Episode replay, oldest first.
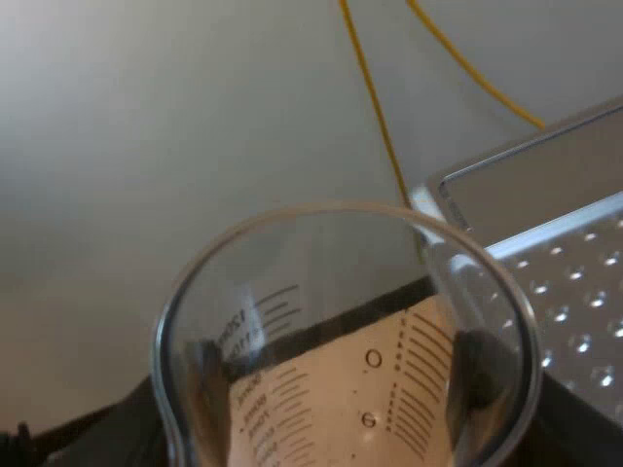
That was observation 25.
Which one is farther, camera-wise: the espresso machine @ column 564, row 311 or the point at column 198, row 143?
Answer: point at column 198, row 143
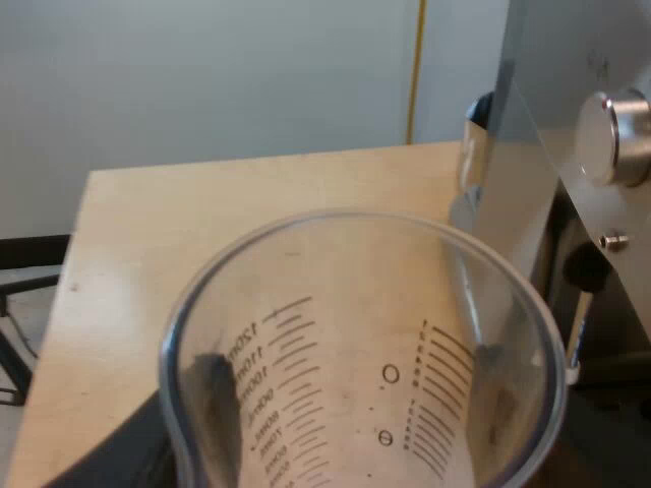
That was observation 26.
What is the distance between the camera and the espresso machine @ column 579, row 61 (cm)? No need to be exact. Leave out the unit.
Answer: 28
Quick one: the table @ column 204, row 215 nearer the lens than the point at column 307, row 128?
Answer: Yes
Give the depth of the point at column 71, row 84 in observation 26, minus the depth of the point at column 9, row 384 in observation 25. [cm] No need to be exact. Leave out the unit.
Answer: -27
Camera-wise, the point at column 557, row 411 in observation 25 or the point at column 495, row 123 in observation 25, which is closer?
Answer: point at column 557, row 411 in observation 25
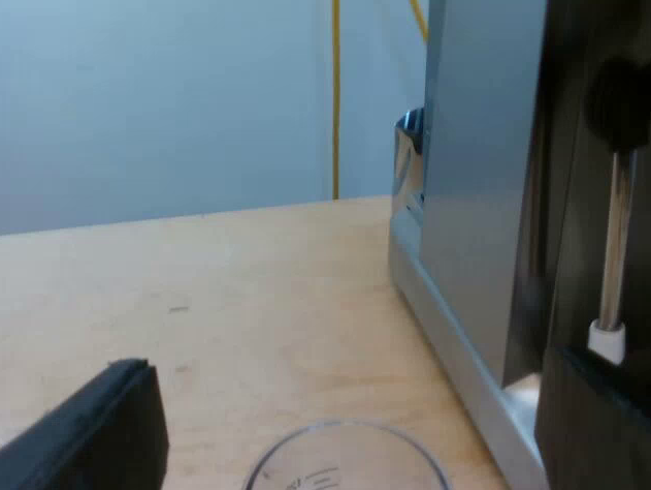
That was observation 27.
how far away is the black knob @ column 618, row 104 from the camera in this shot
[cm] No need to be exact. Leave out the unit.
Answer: 21
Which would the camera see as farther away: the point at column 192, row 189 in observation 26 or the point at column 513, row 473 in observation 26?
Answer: point at column 192, row 189 in observation 26
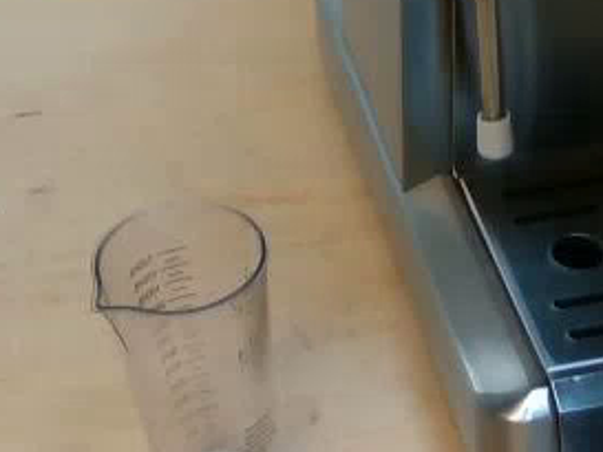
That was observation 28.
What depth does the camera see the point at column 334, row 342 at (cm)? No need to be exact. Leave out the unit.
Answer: 52
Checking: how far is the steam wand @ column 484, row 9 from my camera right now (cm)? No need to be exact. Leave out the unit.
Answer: 45
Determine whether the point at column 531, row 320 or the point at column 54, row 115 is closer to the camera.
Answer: point at column 531, row 320
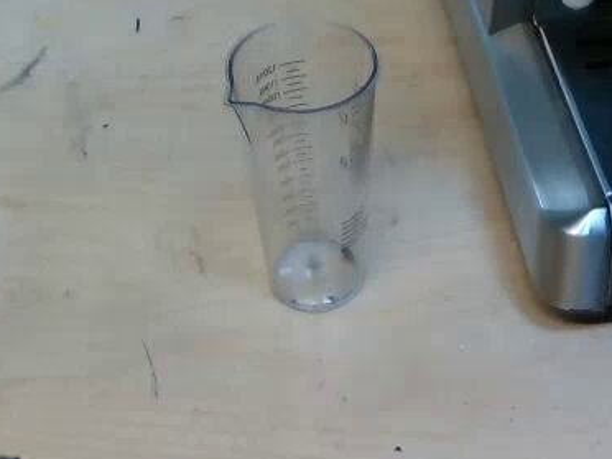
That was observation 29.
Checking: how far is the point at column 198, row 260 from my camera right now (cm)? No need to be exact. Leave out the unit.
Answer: 44
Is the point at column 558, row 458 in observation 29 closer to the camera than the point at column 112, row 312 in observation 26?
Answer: Yes
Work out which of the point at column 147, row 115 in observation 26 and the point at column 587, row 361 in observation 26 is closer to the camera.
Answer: point at column 587, row 361 in observation 26
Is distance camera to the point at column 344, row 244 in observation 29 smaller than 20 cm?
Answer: No
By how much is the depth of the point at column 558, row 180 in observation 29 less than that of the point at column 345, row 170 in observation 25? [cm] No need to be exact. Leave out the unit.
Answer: 73
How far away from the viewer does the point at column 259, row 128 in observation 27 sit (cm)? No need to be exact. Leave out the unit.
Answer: 100
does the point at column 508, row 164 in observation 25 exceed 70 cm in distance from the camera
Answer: No
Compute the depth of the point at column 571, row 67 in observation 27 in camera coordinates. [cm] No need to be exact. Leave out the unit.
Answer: 22
